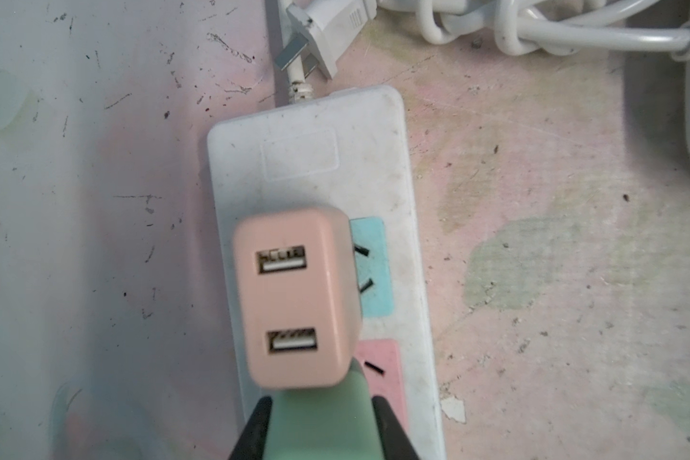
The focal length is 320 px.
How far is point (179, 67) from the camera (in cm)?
16.3
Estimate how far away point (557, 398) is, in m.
0.13
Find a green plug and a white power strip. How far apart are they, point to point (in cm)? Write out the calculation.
Green plug: pixel (324, 448), depth: about 6.6 cm
White power strip: pixel (324, 150), depth: about 11.8 cm
Offset across the image: about 6.7 cm
Depth offset = 11.8 - 6.6 = 5.2 cm
Distance = sqrt(offset across the image^2 + depth offset^2) = sqrt(6.7^2 + 5.2^2) = 8.5 cm
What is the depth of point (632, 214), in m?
0.12
